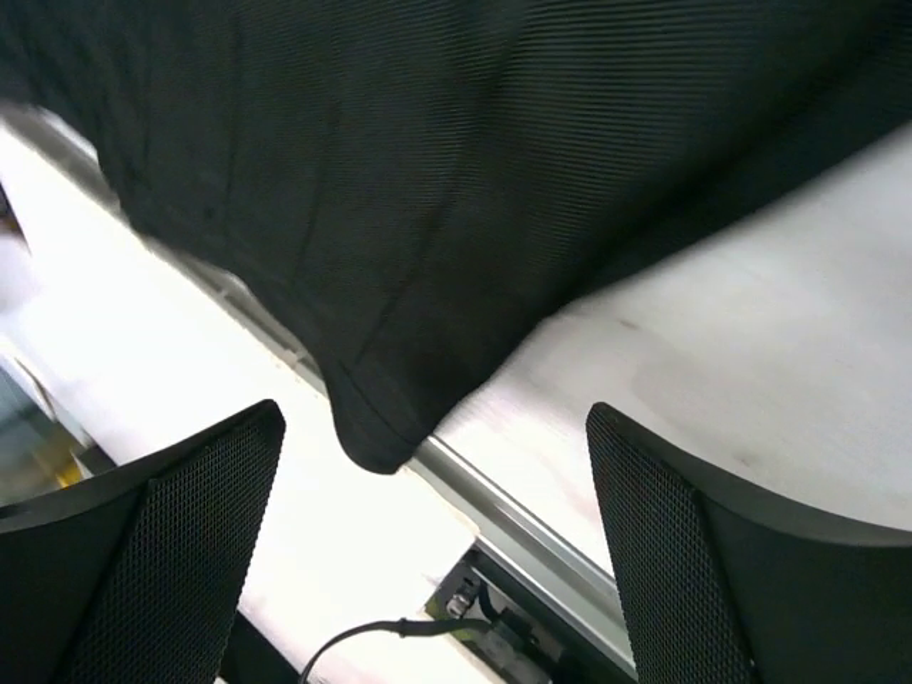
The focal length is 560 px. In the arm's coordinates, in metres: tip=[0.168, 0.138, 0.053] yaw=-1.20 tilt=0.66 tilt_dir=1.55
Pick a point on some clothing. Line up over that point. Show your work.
Clothing: pixel (428, 214)
Going straight down, the gripper lands at: (506, 345)
Error right in the picture ≈ -0.029 m
Error up in the picture ≈ 0.036 m
Picture right, in the arm's axes = (cos(yaw), sin(yaw)) = (cos(-1.20), sin(-1.20)) = (0.362, -0.932)
Picture up, in the arm's axes = (-sin(yaw), cos(yaw)) = (0.932, 0.362)
Move = error right × picture right + error up × picture up = -0.029 × (0.362, -0.932) + 0.036 × (0.932, 0.362) = (0.023, 0.040) m
Target = tip + move = (0.168, 0.138) + (0.023, 0.040) = (0.191, 0.178) m
Length of the move = √(0.023² + 0.040²) = 0.046 m
Already lined up (within 0.02 m)? 0.046 ≥ 0.02, so no
